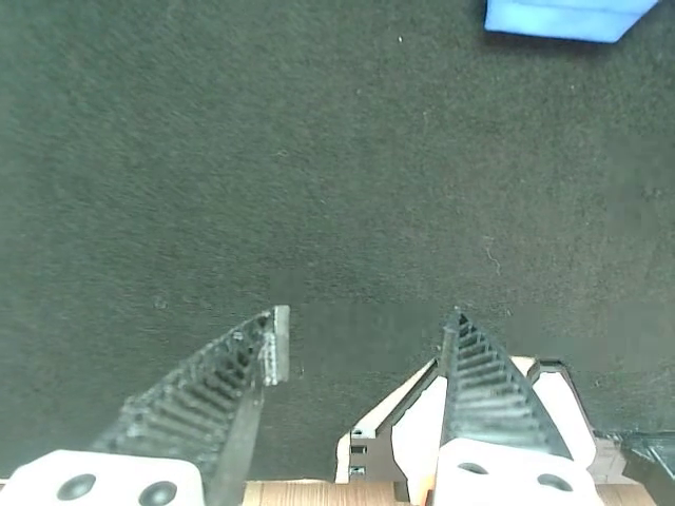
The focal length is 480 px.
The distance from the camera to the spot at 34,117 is 0.22 m.
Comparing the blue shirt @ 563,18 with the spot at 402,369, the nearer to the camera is the blue shirt @ 563,18.
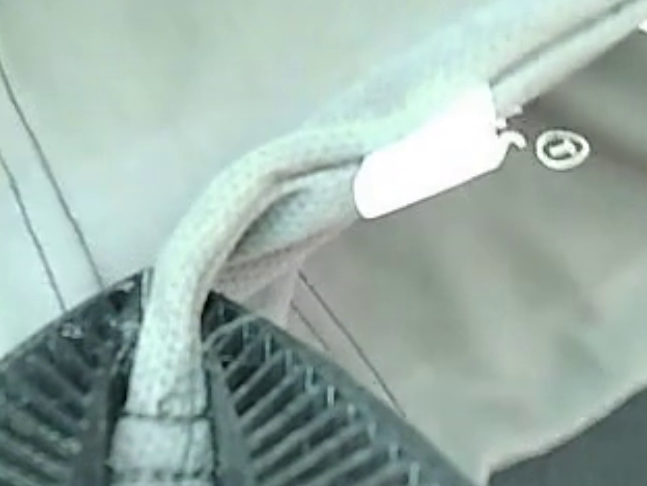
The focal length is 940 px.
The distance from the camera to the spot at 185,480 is 0.11 m.
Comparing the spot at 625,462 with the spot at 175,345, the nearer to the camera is the spot at 175,345.
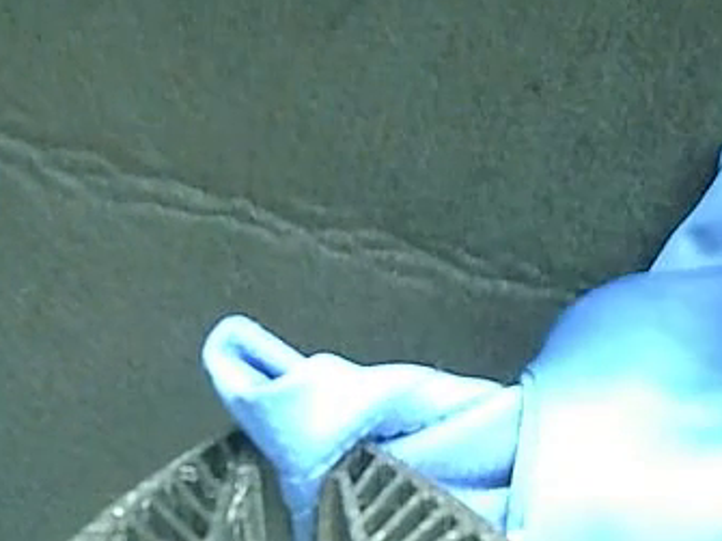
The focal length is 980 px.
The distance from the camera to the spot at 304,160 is 0.30 m.
